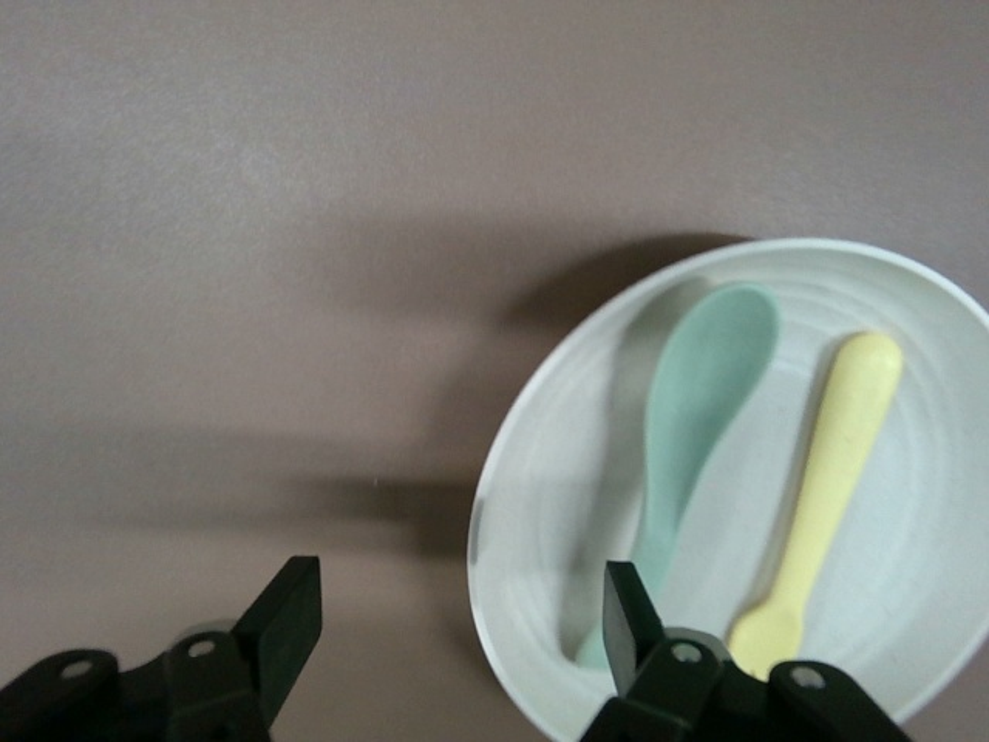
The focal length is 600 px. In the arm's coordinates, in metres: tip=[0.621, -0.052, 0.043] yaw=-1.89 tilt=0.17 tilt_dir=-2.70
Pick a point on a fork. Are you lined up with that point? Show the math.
Fork: pixel (835, 464)
Spot straight below the gripper: (453, 525)
Error right in the picture ≈ 0.135 m
Error up in the picture ≈ 0.019 m
Picture right, in the arm's axes = (cos(yaw), sin(yaw)) = (cos(-1.89), sin(-1.89)) = (-0.314, -0.949)
Picture up, in the arm's axes = (-sin(yaw), cos(yaw)) = (0.949, -0.314)
Move = error right * picture right + error up * picture up = 0.135 * (-0.314, -0.949) + 0.019 * (0.949, -0.314) = (-0.024, -0.134) m
Goal = tip + move = (0.621, -0.052) + (-0.024, -0.134) = (0.597, -0.186) m
Length of the move = sqrt((-0.024)^2 + (-0.134)^2) = 0.136 m
Lined up (within 0.02 m)? 0.136 >= 0.02, so no
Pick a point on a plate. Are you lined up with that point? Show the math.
Plate: pixel (510, 464)
Spot straight below the gripper: (453, 525)
Error right in the picture ≈ 0.019 m
Error up in the picture ≈ 0.026 m
Picture right, in the arm's axes = (cos(yaw), sin(yaw)) = (cos(-1.89), sin(-1.89)) = (-0.314, -0.949)
Picture up, in the arm's axes = (-sin(yaw), cos(yaw)) = (0.949, -0.314)
Move = error right * picture right + error up * picture up = 0.019 * (-0.314, -0.949) + 0.026 * (0.949, -0.314) = (0.019, -0.026) m
Goal = tip + move = (0.621, -0.052) + (0.019, -0.026) = (0.640, -0.078) m
Length of the move = sqrt(0.019^2 + (-0.026)^2) = 0.032 m
Lined up (within 0.02 m)? 0.032 >= 0.02, so no
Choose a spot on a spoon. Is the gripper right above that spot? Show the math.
Spoon: pixel (696, 402)
Spot straight below the gripper: (453, 525)
Error right in the picture ≈ 0.079 m
Error up in the picture ≈ 0.046 m
Picture right, in the arm's axes = (cos(yaw), sin(yaw)) = (cos(-1.89), sin(-1.89)) = (-0.314, -0.949)
Picture up, in the arm's axes = (-sin(yaw), cos(yaw)) = (0.949, -0.314)
Move = error right * picture right + error up * picture up = 0.079 * (-0.314, -0.949) + 0.046 * (0.949, -0.314) = (0.019, -0.089) m
Goal = tip + move = (0.621, -0.052) + (0.019, -0.089) = (0.640, -0.141) m
Length of the move = sqrt(0.019^2 + (-0.089)^2) = 0.091 m
Lined up (within 0.02 m)? 0.091 >= 0.02, so no
